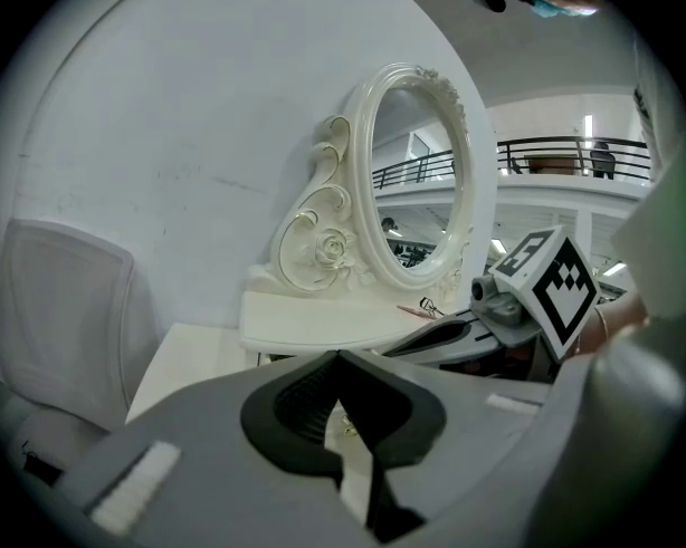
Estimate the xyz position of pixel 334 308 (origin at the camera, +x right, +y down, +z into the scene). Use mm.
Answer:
(-15, 60, 290)

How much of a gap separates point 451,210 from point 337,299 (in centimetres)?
54.4

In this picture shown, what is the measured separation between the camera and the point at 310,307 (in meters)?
0.261

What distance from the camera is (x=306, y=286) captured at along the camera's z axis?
282 millimetres

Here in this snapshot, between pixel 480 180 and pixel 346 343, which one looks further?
pixel 480 180

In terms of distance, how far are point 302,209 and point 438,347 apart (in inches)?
9.72

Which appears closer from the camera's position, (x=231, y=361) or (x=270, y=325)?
(x=270, y=325)

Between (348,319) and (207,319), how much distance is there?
245 mm

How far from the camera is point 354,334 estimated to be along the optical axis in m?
0.213

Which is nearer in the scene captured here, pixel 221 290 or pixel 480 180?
pixel 221 290

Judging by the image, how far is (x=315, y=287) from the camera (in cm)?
29.3

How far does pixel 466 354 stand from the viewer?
0.101 metres

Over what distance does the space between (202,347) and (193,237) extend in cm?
17.3

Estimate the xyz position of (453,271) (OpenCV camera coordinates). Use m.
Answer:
(0.390, -0.007, 0.540)

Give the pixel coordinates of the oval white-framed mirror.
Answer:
(416, 170)

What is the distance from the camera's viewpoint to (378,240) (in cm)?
32.3

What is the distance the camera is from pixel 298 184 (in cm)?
27.1

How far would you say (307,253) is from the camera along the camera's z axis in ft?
0.886
